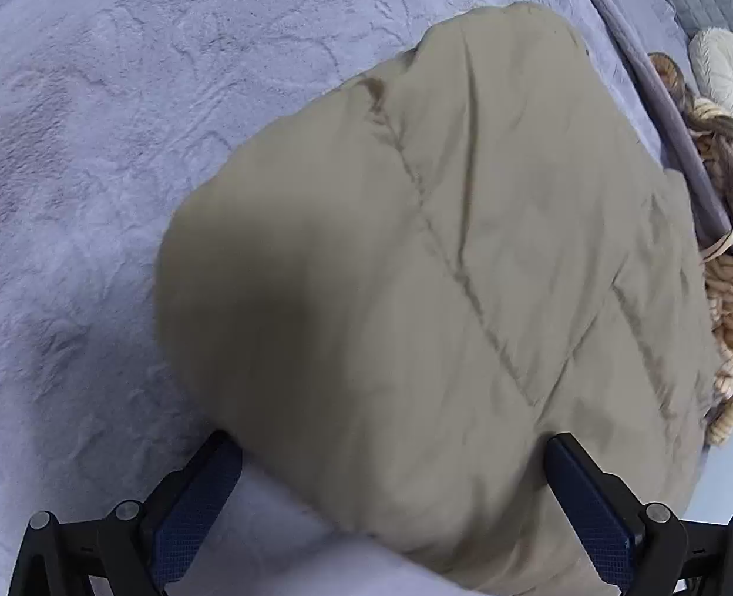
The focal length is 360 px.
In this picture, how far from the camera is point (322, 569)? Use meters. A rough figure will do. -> 0.11m
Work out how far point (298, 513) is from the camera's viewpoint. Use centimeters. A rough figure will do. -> 10cm
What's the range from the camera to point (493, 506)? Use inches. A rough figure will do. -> 4in
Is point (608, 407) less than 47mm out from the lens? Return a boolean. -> False
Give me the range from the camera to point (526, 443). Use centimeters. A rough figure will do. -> 10cm
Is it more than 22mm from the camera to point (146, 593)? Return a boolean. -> True
